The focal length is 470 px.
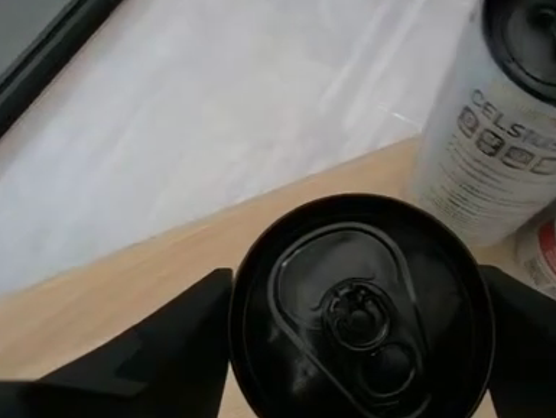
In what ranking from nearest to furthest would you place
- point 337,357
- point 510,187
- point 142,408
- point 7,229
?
point 142,408, point 337,357, point 510,187, point 7,229

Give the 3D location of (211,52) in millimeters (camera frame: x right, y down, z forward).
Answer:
(-51, -120, 359)

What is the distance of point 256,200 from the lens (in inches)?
10.35

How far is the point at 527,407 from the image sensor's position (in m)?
0.077

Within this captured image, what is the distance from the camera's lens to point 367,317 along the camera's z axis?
0.089 m

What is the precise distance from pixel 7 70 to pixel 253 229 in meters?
0.237

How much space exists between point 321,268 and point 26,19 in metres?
1.611

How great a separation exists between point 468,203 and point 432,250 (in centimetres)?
8.1

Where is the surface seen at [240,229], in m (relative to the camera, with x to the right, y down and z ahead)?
(-0.020, 0.011, 0.257)

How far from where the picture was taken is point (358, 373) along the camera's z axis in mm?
86

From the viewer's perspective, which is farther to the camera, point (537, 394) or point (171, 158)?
point (171, 158)

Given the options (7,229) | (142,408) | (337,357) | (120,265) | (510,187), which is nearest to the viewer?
(142,408)

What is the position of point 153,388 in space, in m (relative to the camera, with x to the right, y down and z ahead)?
(-0.017, 0.025, 0.065)

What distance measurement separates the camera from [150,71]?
1.171ft

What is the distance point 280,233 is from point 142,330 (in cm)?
3.3

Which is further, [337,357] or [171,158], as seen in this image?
[171,158]

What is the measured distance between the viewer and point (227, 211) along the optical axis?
0.261m

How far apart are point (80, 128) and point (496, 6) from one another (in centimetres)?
30.2

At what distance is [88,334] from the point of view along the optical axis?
242 mm

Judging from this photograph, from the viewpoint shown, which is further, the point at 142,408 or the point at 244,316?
the point at 244,316

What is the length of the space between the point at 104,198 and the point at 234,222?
0.114 m

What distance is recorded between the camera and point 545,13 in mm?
116

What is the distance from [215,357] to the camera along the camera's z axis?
92 mm
